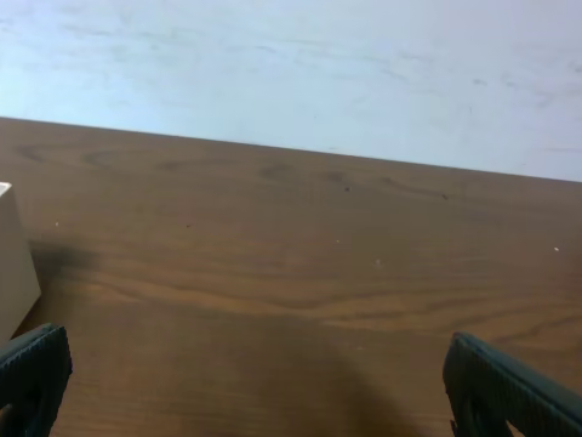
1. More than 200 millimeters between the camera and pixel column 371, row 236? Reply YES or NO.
YES
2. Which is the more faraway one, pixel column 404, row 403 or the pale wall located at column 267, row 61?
the pale wall located at column 267, row 61
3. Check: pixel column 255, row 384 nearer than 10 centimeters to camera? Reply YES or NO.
NO
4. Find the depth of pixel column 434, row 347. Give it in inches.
12.6 inches
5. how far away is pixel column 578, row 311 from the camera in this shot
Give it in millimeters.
386 millimeters
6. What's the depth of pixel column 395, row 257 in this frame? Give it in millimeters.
411 millimeters
